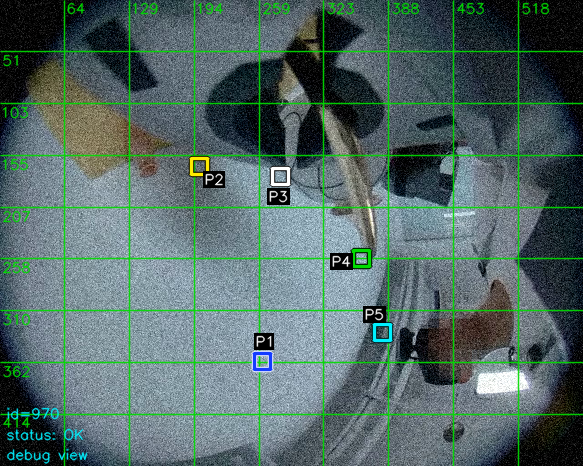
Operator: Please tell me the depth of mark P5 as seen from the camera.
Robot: 131 cm
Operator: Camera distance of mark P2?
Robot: 35 cm
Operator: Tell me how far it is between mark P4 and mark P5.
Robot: 115 cm
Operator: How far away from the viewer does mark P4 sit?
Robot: 112 cm
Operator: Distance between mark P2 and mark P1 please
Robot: 74 cm
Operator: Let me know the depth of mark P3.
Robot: 57 cm
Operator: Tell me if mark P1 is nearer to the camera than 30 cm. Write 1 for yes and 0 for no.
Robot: 0
